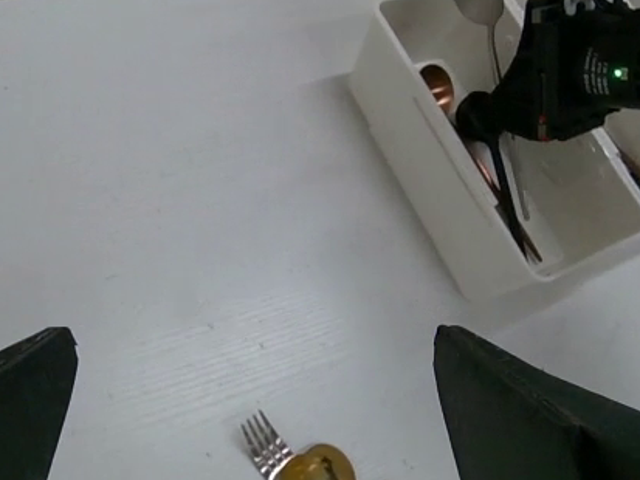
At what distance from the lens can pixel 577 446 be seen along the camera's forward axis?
0.081m

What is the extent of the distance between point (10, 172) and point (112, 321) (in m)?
0.141

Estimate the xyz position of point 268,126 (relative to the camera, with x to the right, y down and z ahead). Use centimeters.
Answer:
(-4.6, -10.0, 54.1)

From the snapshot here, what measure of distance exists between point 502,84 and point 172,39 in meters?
0.287

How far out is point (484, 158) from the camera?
588mm

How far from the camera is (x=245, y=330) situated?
455mm

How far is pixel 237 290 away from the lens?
1.528 ft

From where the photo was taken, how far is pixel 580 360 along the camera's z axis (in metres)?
0.542

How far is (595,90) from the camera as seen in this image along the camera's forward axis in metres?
0.426

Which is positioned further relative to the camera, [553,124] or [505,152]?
[505,152]

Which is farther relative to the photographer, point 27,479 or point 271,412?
point 271,412

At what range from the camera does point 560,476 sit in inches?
3.39

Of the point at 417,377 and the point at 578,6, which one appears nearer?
the point at 578,6

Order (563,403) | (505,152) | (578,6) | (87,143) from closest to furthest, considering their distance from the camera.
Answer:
(563,403) < (578,6) < (87,143) < (505,152)

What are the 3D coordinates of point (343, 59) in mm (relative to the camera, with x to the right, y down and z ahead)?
(21, -175, 602)

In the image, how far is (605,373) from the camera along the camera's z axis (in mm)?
545

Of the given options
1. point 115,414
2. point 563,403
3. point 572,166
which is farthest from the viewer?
point 572,166

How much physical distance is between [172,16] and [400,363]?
370 mm

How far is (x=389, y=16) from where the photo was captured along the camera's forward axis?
53.5 centimetres

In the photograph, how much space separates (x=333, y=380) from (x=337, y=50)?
32.6 cm

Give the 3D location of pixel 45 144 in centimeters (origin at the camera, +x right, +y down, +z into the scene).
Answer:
(-21.6, -7.5, 46.4)

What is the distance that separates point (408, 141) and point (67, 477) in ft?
1.212

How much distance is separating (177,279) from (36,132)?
0.536 feet
